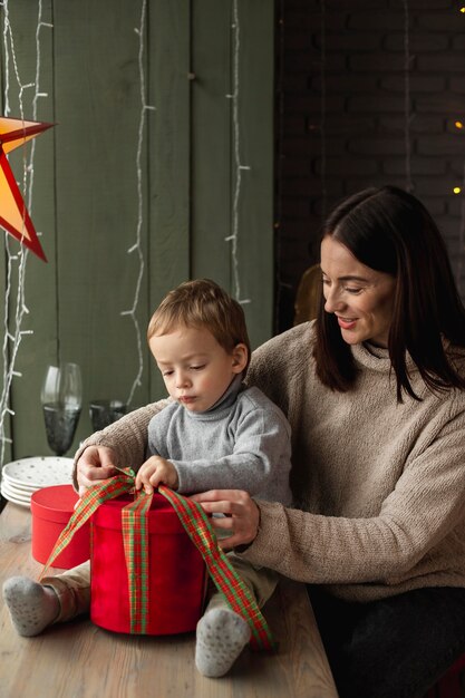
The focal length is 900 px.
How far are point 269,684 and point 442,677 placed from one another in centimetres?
51

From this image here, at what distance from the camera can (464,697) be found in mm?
3010

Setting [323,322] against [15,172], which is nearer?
[323,322]

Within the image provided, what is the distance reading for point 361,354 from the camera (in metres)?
1.77

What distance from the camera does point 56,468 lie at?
226cm

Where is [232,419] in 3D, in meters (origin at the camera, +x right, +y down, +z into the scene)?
(0.00, 0.13, 1.66)

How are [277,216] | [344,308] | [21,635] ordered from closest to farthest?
[21,635] < [344,308] < [277,216]

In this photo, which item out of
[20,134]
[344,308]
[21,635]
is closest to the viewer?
[21,635]

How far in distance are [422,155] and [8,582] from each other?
9.19 feet

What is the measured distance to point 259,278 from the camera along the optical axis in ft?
8.95

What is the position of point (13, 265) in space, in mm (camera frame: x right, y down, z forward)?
(-665, -253, 2730)

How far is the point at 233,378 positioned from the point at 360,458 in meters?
0.30

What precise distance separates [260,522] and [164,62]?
1.67 metres

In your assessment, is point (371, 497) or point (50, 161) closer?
point (371, 497)

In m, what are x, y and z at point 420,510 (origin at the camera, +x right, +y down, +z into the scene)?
(0.32, 0.28, 1.54)

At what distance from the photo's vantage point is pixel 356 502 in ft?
5.72

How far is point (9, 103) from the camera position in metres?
2.66

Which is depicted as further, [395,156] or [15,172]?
[395,156]

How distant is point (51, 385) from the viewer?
94.9 inches

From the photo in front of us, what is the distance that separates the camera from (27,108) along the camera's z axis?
2.67 metres

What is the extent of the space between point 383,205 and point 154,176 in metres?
1.19

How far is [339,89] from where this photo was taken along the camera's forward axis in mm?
3543

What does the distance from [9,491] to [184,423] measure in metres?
0.61
